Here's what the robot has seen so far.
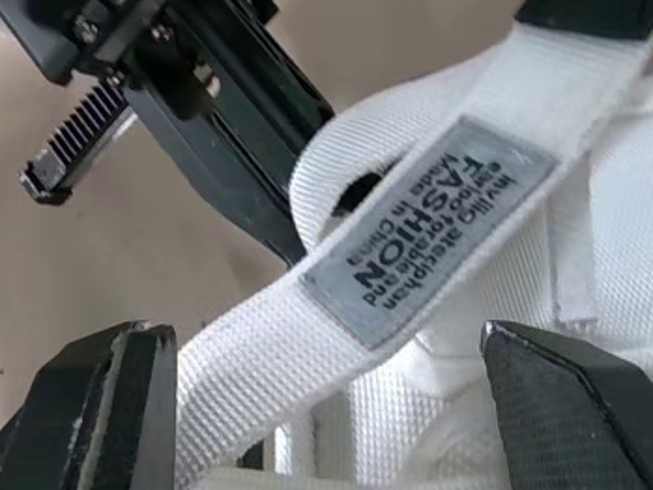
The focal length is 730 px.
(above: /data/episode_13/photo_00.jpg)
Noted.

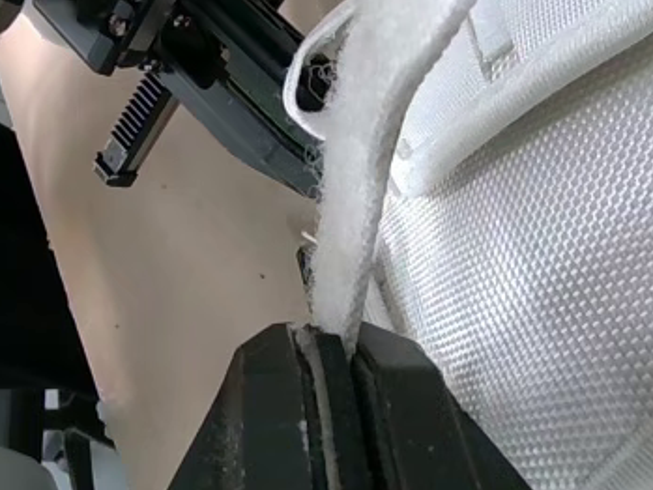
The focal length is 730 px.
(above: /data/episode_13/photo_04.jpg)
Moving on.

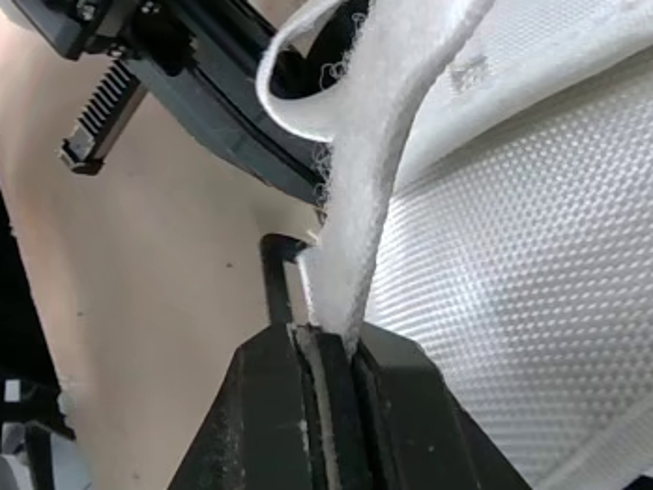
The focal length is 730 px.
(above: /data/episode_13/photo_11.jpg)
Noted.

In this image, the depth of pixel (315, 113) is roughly 15.9 centimetres.
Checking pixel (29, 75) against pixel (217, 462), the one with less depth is pixel (217, 462).
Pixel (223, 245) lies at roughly 23.5 centimetres from the camera.
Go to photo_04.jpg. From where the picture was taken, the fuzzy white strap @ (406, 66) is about 8.1 centimetres away.
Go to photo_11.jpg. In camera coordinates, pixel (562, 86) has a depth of 11.8 centimetres.
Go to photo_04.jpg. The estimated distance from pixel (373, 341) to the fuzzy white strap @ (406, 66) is 3.1 centimetres.
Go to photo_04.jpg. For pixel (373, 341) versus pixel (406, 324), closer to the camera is pixel (373, 341).
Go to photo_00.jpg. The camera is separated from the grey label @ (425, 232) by 10.1 centimetres.
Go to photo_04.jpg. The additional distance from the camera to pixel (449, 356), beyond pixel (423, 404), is 5.8 centimetres.
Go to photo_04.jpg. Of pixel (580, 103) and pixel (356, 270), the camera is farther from pixel (580, 103).
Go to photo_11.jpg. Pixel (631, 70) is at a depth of 11.6 centimetres.
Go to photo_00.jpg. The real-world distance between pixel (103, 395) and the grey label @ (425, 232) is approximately 4.9 centimetres.
